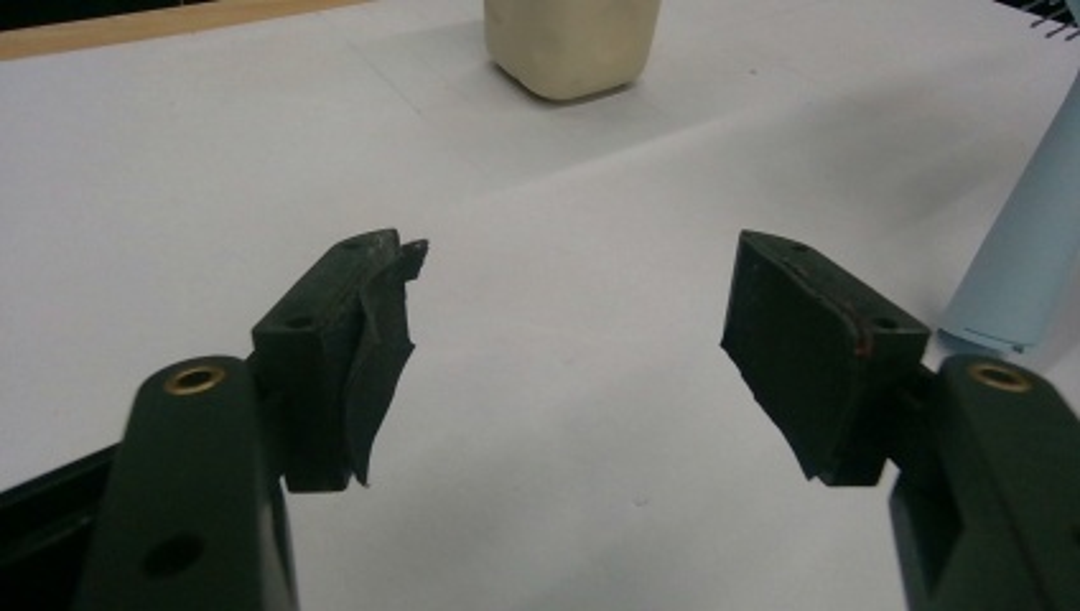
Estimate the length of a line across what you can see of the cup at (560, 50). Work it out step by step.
Physical span: about 9.1 cm
Edges: (490, 50), (648, 50)
Span in the image = 648 - 490 = 158 px
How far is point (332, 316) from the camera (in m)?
0.078
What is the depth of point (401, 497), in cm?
16.3
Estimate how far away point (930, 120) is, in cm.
34.1
